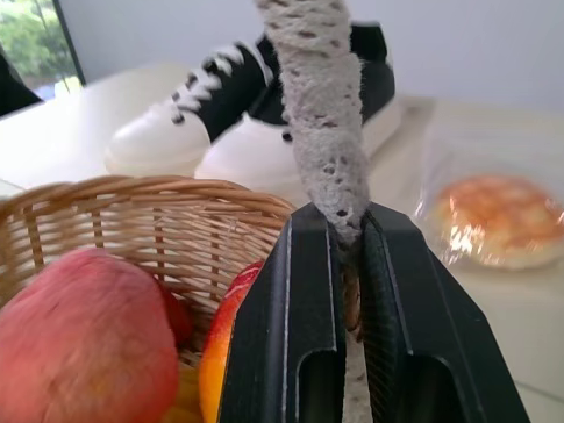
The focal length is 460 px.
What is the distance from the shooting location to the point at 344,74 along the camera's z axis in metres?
0.079

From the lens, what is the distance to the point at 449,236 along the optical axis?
1.029ft

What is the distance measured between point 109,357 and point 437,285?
128 mm

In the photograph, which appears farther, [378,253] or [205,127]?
[205,127]

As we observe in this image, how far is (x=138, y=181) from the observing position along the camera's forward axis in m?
0.238

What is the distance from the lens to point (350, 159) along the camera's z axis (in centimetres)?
8.1

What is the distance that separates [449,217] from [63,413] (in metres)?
0.256

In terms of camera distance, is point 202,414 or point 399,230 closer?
point 399,230

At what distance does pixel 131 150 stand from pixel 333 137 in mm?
352

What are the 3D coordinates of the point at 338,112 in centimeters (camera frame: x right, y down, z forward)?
(1.0, -1.7, 8.0)

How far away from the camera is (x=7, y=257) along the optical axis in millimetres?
231

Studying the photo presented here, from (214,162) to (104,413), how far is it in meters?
0.230

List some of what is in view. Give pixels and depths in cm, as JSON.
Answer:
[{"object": "white cloth-wrapped handle", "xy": [313, 59], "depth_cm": 7.8}]

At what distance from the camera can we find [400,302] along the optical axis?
6.4 cm

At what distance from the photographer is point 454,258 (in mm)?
312

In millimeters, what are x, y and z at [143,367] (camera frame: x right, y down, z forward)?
(-49, 55, 165)

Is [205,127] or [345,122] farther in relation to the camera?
[205,127]

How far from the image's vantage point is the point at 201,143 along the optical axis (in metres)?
0.413
